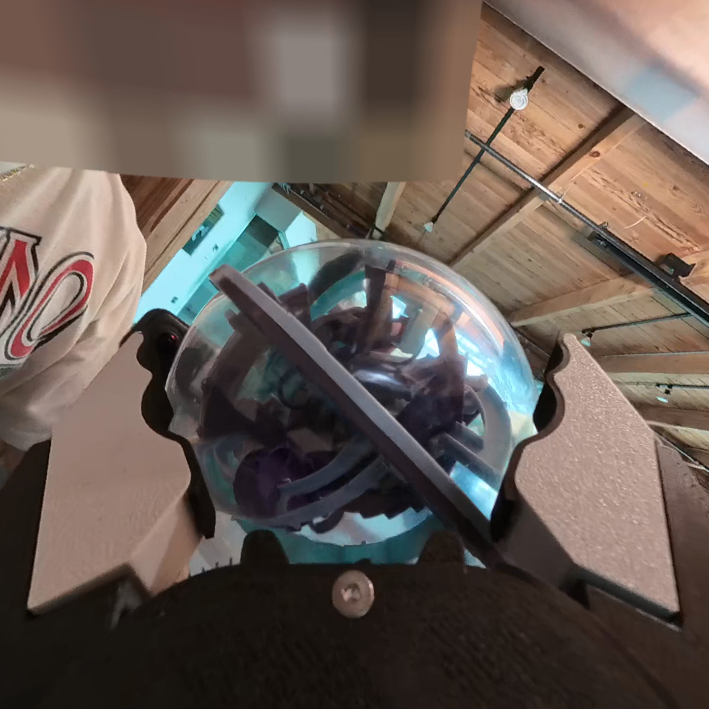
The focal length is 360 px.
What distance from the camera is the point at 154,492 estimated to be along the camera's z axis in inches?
2.65

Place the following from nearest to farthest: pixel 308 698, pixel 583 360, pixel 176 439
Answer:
pixel 308 698 → pixel 176 439 → pixel 583 360

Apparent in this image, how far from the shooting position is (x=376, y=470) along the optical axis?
103 millimetres

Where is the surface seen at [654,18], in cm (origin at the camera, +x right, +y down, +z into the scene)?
(114.9, -129.2, 134.3)

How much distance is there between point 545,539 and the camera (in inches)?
2.46

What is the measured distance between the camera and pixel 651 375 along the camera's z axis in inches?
164.13

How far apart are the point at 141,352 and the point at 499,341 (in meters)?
0.116

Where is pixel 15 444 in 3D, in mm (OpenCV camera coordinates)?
(-362, 95, 381)

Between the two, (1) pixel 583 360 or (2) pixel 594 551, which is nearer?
(2) pixel 594 551

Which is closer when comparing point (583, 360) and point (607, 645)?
point (607, 645)

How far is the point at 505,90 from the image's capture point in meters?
2.582

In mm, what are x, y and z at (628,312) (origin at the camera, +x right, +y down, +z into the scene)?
(2993, -463, 3919)

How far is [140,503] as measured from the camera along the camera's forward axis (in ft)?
0.215

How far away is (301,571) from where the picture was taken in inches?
2.08

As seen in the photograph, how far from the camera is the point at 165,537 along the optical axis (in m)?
0.063

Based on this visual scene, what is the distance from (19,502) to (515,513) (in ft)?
0.301

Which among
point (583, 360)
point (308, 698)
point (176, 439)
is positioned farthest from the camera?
point (583, 360)

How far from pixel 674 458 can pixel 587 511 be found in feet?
0.090

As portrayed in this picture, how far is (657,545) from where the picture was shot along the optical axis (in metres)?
0.061

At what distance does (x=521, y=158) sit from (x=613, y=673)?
372.3 centimetres

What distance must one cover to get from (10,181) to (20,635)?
0.349 meters

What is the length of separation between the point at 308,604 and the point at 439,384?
7.5cm

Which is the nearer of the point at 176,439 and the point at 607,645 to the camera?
the point at 607,645
